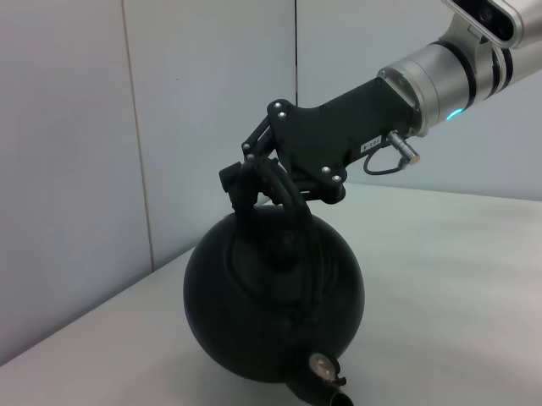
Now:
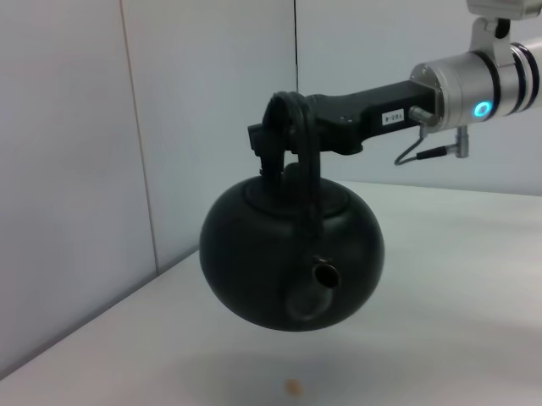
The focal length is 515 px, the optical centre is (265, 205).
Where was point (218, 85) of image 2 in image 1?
[219, 83]
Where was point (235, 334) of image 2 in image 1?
hidden
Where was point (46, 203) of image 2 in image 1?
[43, 196]
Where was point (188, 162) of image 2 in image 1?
[186, 159]
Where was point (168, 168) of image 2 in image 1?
[167, 165]
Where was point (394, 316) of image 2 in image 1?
[386, 318]
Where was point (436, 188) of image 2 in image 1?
[433, 192]
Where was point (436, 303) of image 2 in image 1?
[429, 306]
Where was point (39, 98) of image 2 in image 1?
[39, 91]
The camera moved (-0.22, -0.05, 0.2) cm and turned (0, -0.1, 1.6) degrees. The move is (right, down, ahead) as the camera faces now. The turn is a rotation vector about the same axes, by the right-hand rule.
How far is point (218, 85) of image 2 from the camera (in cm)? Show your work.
In image 1: (219, 83)
Lens distortion: small
Without the rotation = (219, 83) rotated by (0, 0.1, -1.6) degrees = (217, 84)
Shift in x = 217 - 218 = -1 px, too small to triangulate
Estimated depth ≈ 68.4 cm
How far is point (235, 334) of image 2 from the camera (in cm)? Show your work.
In image 1: hidden, so can't triangulate
Estimated depth ≈ 47.6 cm
